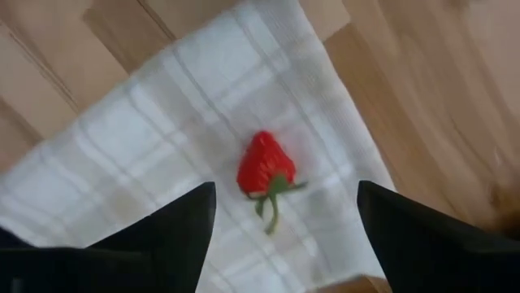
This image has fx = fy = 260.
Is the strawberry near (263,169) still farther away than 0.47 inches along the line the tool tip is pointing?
Yep.

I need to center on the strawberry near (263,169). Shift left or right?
Left.

